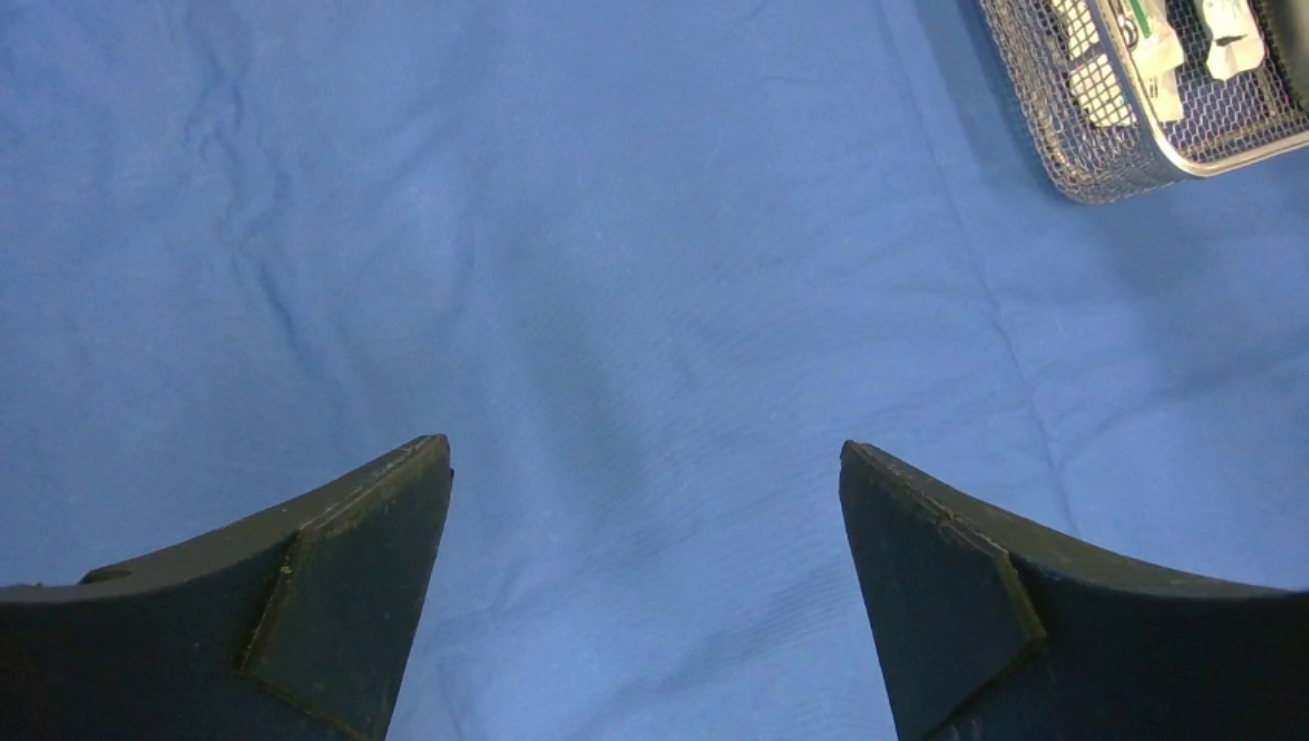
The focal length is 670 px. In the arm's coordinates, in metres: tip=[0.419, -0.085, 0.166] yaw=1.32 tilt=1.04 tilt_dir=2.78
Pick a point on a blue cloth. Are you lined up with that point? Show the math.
Blue cloth: pixel (656, 243)
Where the gripper would land if lowered straight down: (586, 467)
Error right in the picture ≈ 0.029 m
Error up in the picture ≈ 0.101 m
Picture right, in the arm's axes = (cos(yaw), sin(yaw)) = (cos(1.32), sin(1.32)) = (0.248, 0.969)
Picture up, in the arm's axes = (-sin(yaw), cos(yaw)) = (-0.969, 0.248)
Move = error right × picture right + error up × picture up = 0.029 × (0.248, 0.969) + 0.101 × (-0.969, 0.248) = (-0.091, 0.053) m
Goal = tip + move = (0.419, -0.085) + (-0.091, 0.053) = (0.328, -0.032) m
Distance to move = √((-0.091)² + 0.053²) = 0.105 m
Lined up (within 0.02 m)? 0.105 ≥ 0.02, so no
